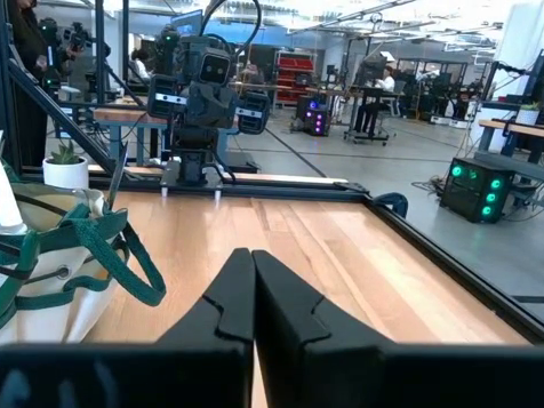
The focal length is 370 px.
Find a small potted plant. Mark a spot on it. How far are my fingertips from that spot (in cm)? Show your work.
Where the fingertips would meet: at (255, 266), depth: about 10.9 cm
Small potted plant: at (64, 166), depth: about 62.6 cm
Ahead = object depth - fingertip depth = 62.6 - 10.9 = 51.7 cm
Right of the fingertips: about -27.2 cm
Down from the fingertips: about -8.1 cm
Distance = sqrt(ahead^2 + right^2 + down^2) = sqrt(51.7^2 + (-27.2)^2 + (-8.1)^2) = 59.0 cm
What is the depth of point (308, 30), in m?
4.771
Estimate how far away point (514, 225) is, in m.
3.060
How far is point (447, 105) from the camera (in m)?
4.719
